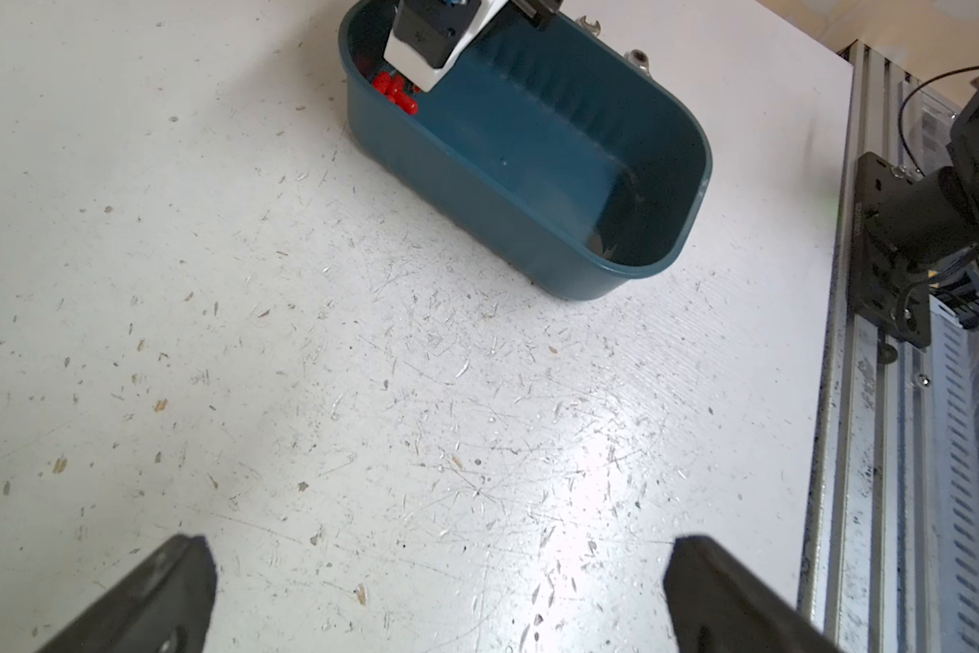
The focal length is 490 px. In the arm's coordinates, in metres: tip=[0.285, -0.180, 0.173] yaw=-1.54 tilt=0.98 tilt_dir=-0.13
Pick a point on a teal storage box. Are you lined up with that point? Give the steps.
Teal storage box: at (547, 144)
Where the gripper would land if it went straight down: (364, 558)
Error right in the image ≈ 0.124 m
Error up in the image ≈ 0.268 m
Image right, in the arm's axes = (cos(yaw), sin(yaw)) = (cos(-1.54), sin(-1.54)) = (0.031, -1.000)
Image up, in the arm's axes = (-sin(yaw), cos(yaw)) = (1.000, 0.031)
Move = error right × image right + error up × image up = 0.124 × (0.031, -1.000) + 0.268 × (1.000, 0.031) = (0.272, -0.116) m
New position = tip + move = (0.285, -0.180) + (0.272, -0.116) = (0.557, -0.296) m
Length of the move = √(0.272² + (-0.116)²) = 0.296 m
Lined up (within 0.02 m)? 0.296 ≥ 0.02, so no
